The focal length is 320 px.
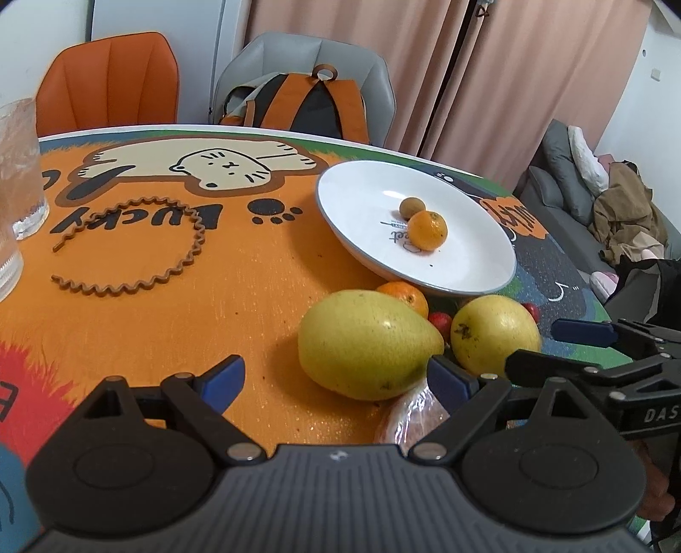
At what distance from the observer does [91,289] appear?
0.18 metres

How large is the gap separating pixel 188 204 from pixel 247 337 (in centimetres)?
16.4

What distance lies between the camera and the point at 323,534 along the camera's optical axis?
3.9cm

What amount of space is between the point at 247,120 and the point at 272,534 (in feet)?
2.41

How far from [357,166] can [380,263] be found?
6.36 inches

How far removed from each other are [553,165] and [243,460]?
2305 millimetres

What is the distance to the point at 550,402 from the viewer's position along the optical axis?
7.1 cm

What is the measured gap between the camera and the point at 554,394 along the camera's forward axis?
0.246 ft

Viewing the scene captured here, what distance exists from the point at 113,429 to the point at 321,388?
0.461ft

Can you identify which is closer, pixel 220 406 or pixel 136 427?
pixel 136 427

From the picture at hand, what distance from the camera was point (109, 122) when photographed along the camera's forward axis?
0.70 meters

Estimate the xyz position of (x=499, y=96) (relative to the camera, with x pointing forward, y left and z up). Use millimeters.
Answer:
(1369, -907, 1041)

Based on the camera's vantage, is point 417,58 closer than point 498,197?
No

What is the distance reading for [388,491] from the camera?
4.8 centimetres

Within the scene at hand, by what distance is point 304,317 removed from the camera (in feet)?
0.57

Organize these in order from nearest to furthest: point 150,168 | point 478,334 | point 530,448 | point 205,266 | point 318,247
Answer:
point 530,448, point 478,334, point 205,266, point 318,247, point 150,168

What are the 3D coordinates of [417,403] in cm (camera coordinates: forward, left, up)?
(16.7, -4.6, -6.8)

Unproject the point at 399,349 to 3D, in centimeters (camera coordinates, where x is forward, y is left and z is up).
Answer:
(15.4, -3.1, -3.3)

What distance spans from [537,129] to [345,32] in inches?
52.70

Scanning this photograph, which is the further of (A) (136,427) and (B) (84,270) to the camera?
(B) (84,270)

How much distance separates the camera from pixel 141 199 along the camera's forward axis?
0.26m

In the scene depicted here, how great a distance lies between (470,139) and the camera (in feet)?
5.14

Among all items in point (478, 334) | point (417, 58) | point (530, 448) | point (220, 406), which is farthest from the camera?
point (417, 58)
